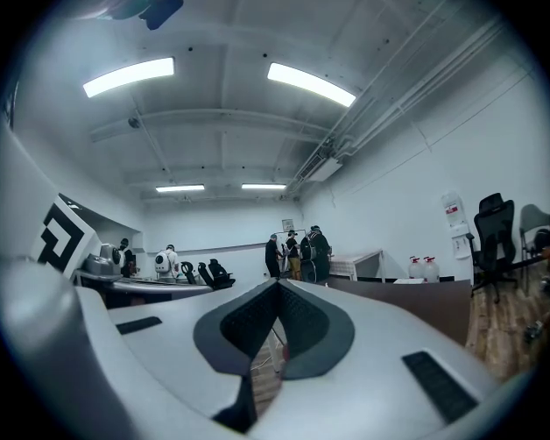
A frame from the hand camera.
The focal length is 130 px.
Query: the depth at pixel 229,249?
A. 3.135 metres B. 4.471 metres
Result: B
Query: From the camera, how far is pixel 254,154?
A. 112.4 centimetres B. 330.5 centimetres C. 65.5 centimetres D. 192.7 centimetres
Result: B
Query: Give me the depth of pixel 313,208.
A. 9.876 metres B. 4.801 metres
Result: B
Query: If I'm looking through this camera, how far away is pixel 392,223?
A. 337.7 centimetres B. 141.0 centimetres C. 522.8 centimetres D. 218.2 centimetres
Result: D
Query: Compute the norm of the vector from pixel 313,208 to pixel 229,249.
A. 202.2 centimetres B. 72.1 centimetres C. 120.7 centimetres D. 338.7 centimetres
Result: D
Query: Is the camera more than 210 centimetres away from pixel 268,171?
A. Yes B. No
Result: A
